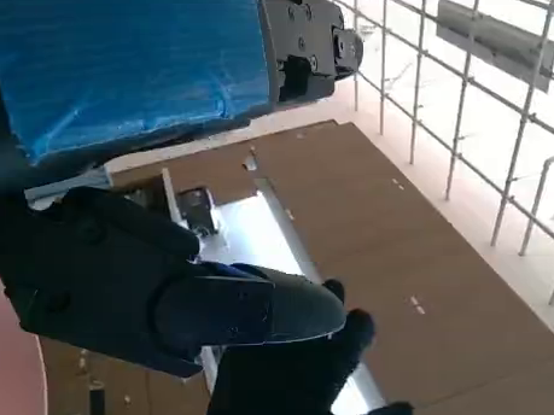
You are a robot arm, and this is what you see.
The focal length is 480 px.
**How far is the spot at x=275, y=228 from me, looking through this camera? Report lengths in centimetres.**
360

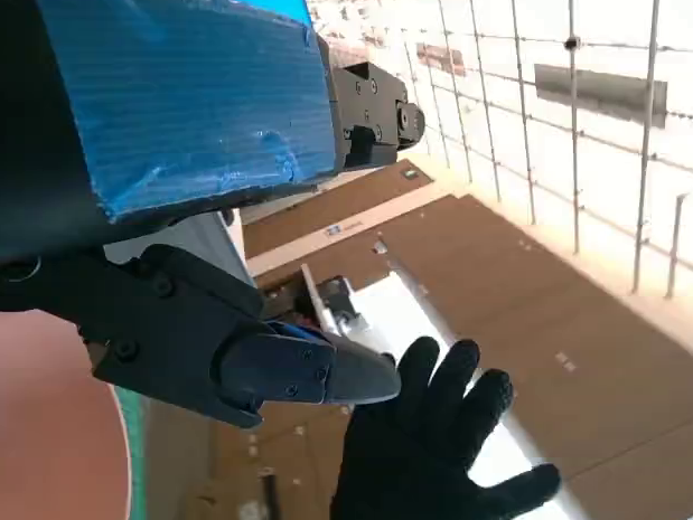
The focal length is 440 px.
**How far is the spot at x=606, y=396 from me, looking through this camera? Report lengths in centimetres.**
234

